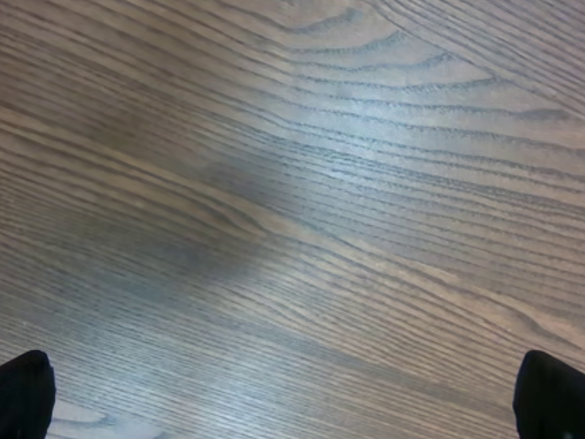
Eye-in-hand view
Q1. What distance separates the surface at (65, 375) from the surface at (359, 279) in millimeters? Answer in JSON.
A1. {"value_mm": 194}

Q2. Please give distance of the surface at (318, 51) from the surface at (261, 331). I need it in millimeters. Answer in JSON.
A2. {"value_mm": 172}

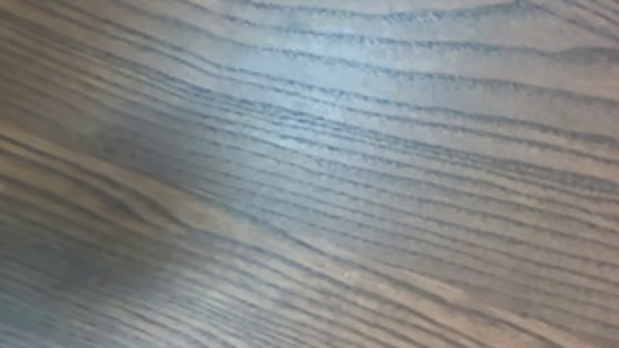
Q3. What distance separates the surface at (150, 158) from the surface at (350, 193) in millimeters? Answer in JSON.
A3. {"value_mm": 85}

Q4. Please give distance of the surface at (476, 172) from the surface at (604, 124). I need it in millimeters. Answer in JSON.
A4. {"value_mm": 60}

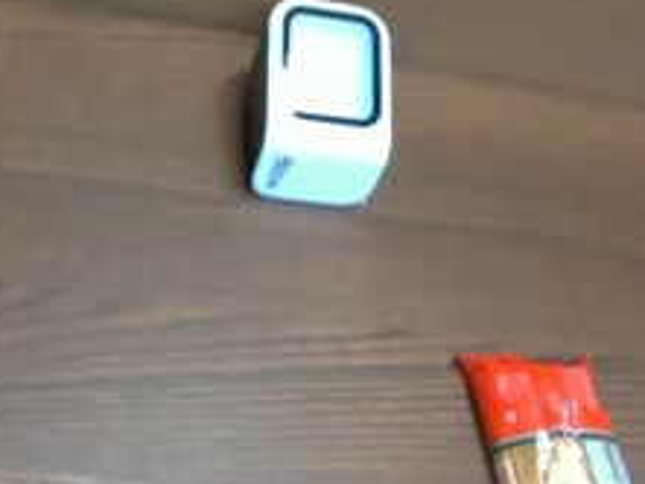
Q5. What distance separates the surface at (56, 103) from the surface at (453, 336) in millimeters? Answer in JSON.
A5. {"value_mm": 321}

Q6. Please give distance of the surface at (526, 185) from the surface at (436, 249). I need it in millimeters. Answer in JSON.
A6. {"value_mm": 115}

